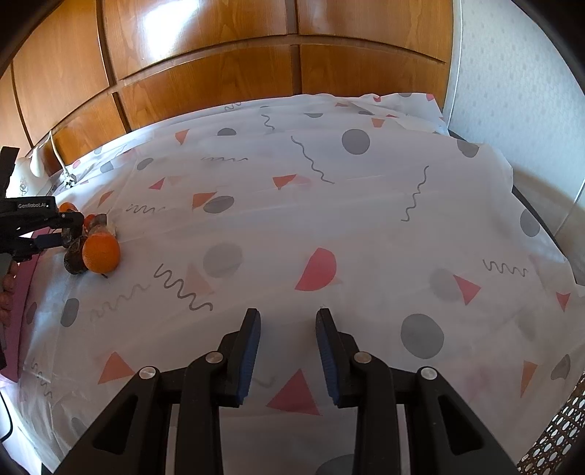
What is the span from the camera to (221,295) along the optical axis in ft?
0.468

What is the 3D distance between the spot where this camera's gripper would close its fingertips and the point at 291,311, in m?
0.005

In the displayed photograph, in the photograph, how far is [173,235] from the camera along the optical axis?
18.3cm

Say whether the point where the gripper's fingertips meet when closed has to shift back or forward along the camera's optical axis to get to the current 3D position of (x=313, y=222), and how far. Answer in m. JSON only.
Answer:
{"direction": "forward", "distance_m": 0.050}

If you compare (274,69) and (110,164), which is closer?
(110,164)

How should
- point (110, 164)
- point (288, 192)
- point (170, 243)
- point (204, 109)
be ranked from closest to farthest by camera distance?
point (170, 243) → point (288, 192) → point (110, 164) → point (204, 109)

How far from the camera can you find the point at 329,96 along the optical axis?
370 millimetres

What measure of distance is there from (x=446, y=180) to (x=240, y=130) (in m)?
0.285

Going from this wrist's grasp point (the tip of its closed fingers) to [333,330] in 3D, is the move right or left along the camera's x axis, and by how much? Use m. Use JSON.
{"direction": "right", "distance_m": 0.020}

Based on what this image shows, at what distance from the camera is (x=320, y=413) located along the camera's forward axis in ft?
0.306

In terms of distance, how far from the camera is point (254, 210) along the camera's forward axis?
7.68 inches

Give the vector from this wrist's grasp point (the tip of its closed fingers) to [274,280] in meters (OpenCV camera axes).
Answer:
(-0.009, -0.020, 0.018)

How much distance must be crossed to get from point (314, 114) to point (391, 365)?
33.4 cm

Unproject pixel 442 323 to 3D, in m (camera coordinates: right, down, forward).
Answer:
(0.102, 0.044, 0.117)

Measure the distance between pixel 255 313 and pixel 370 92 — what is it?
0.510m

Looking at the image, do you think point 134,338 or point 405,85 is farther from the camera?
point 405,85

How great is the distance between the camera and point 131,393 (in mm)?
51

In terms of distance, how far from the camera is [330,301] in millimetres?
135

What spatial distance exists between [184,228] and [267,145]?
0.499 ft

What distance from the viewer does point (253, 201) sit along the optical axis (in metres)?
0.204

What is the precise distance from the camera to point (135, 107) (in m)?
0.327

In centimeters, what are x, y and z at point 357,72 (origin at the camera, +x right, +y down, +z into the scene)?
(14.7, -38.5, 33.8)

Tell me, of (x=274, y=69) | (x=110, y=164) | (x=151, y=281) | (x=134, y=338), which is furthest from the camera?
(x=274, y=69)

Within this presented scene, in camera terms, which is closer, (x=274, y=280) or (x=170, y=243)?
(x=274, y=280)

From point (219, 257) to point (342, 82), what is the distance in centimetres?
44.7

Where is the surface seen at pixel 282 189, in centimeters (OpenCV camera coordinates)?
(-0.5, -6.4, 21.2)

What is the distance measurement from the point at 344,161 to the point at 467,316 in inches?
7.60
